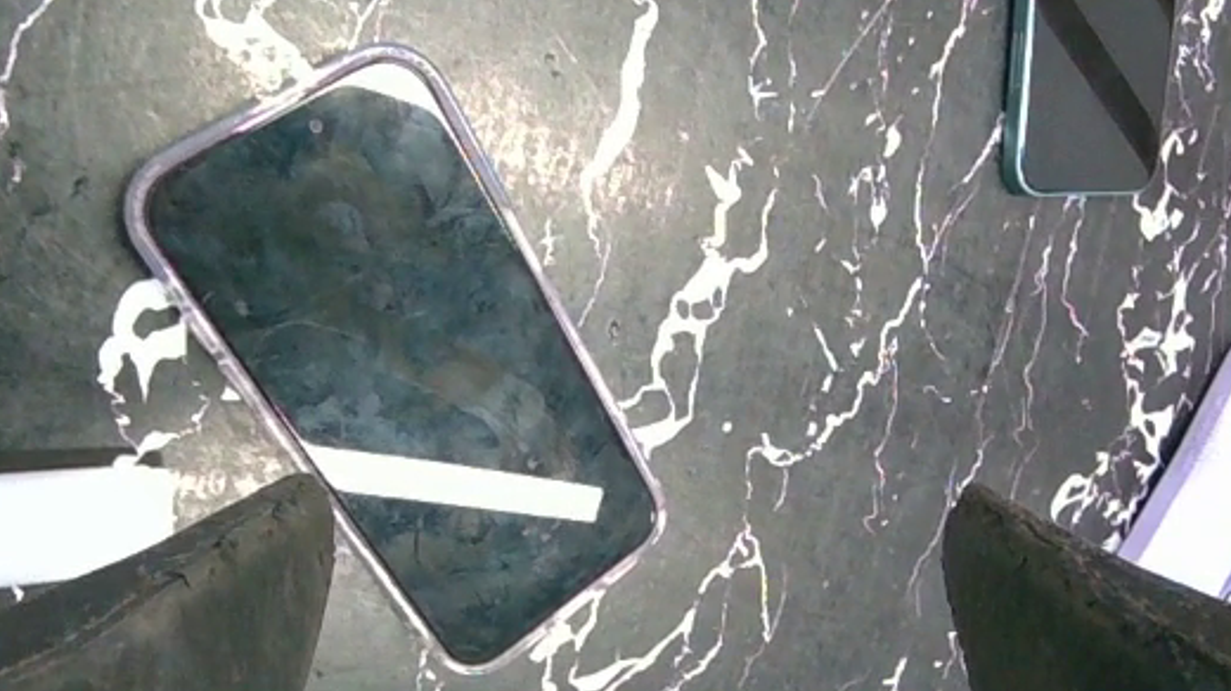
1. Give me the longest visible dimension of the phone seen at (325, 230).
approx. 14.7 centimeters
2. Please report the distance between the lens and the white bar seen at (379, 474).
approx. 24.7 centimeters
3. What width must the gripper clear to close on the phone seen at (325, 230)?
approx. 7.3 centimeters
